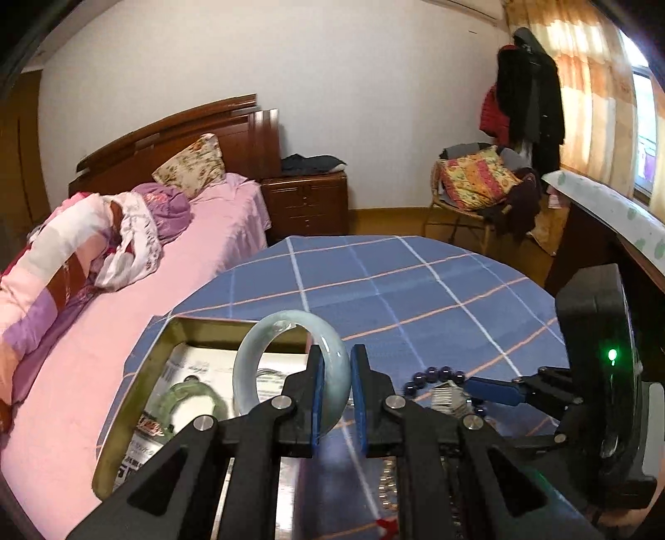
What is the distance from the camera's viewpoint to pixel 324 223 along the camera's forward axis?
5.374 feet

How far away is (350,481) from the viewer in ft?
0.487

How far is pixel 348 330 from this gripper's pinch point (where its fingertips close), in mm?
146

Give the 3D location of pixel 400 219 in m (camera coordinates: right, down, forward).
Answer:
(0.559, -0.571, 2.066)

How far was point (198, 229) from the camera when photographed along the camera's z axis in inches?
37.20

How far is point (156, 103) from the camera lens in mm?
1214

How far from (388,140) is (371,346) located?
195.2 centimetres

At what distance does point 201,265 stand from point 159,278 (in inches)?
5.78

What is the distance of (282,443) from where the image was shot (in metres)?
0.066

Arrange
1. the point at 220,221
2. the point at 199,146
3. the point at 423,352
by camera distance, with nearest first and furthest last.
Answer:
the point at 423,352 → the point at 220,221 → the point at 199,146

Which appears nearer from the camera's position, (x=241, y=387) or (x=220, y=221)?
(x=241, y=387)

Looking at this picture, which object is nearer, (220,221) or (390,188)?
(220,221)

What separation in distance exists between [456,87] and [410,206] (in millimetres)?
1208

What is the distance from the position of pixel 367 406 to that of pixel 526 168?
1.550 metres

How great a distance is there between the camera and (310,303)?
308 millimetres

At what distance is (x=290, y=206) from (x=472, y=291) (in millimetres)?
1418

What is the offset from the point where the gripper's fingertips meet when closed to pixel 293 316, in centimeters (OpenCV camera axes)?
(-2.1, -1.9, 0.4)

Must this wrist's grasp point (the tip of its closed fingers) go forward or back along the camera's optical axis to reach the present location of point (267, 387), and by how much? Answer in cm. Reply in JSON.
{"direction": "forward", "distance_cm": 8.6}

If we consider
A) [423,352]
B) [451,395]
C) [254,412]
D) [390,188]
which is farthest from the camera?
[390,188]

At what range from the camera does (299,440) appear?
0.217 ft

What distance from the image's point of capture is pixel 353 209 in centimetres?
204.7

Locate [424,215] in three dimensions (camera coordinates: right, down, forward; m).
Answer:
(0.796, -0.627, 2.112)

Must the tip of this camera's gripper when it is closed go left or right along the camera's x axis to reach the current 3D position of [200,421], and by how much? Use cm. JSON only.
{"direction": "left", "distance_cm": 4.3}

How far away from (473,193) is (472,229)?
0.228 m

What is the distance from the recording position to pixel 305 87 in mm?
1422

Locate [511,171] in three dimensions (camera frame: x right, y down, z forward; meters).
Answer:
(0.983, -0.639, 1.067)

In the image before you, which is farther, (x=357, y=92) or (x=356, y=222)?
(x=356, y=222)
